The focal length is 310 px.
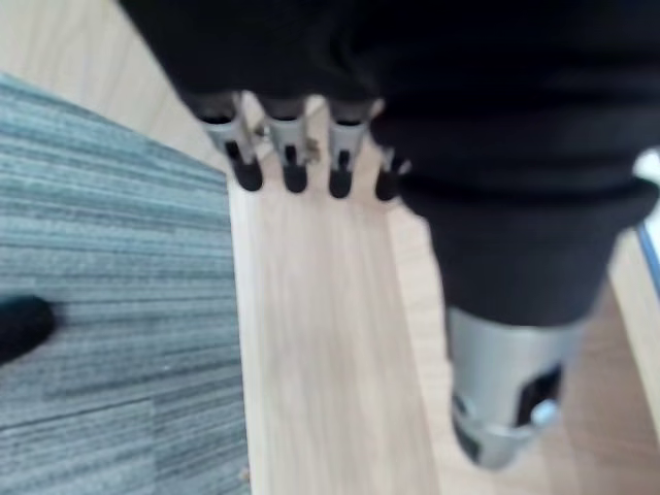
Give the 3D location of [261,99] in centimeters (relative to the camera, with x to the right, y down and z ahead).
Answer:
(-2.2, -4.5, 9.2)

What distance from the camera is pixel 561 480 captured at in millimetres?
449

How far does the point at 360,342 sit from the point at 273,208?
27.7 cm

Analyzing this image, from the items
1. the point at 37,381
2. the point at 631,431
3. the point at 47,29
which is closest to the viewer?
the point at 47,29

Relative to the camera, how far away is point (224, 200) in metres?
0.525

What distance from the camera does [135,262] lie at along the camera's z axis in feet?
1.350

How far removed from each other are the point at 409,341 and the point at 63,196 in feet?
2.007

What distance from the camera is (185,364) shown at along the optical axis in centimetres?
42.0

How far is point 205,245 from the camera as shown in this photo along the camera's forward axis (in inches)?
18.99

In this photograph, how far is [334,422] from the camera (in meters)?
0.475

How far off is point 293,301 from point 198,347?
0.145 m

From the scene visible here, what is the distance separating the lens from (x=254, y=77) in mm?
65

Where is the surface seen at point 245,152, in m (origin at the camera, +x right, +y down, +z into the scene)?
(-0.037, -0.041, 0.126)

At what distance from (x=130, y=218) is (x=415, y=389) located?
1.888ft

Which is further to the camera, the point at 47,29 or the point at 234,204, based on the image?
the point at 234,204

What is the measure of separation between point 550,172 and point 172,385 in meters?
0.472

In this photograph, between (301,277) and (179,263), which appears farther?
(301,277)

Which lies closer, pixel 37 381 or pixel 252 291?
pixel 37 381

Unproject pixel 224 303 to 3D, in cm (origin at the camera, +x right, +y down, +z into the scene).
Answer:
(-17.4, 7.6, 47.8)

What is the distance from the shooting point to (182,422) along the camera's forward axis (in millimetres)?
400

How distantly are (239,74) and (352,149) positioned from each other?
0.220 feet

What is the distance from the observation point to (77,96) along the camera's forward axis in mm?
348

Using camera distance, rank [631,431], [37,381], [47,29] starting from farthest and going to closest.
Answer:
[631,431] > [37,381] > [47,29]
